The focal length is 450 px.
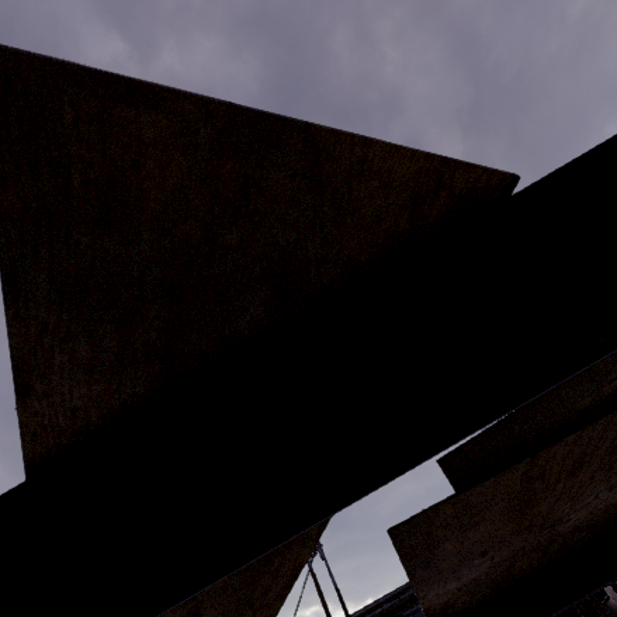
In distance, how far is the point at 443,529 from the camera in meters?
2.66

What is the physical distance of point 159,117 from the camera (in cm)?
83

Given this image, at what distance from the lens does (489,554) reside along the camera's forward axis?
3426 mm

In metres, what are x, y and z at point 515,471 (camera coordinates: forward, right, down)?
(2.51, 1.20, 0.95)

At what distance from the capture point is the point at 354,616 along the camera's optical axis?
7.47 metres

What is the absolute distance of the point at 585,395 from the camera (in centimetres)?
238

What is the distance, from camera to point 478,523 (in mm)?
2845

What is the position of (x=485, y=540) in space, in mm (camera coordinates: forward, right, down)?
(3142, 1314, 1718)

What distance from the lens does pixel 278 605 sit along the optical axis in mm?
2433

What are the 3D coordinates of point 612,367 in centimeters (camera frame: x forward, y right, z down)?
(229, 158, 32)

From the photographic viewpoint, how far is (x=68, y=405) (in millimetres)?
1111

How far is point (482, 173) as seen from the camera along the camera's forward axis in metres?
1.17

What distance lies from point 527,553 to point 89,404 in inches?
167
